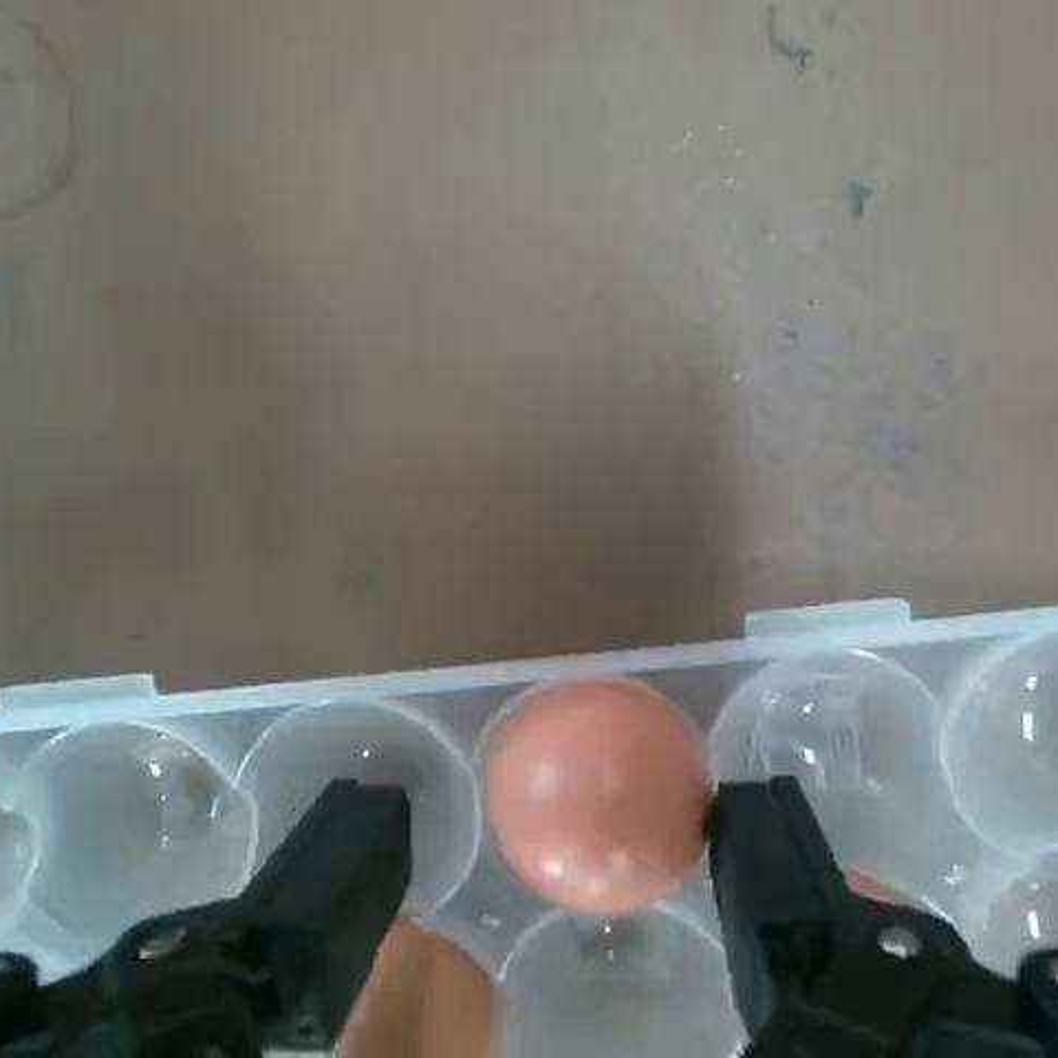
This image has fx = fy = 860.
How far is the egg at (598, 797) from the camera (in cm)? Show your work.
Physical size ≈ 4.1 cm
Opposite edges: (598, 679), (598, 913)
Size in the image = 913 − 679 = 234 px
Depth = focal length × physical size ÷ size in the image = 860 × 4.1 ÷ 234 = 15.1 cm
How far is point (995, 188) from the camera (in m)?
0.178
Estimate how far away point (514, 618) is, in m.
0.193
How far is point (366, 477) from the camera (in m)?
0.189
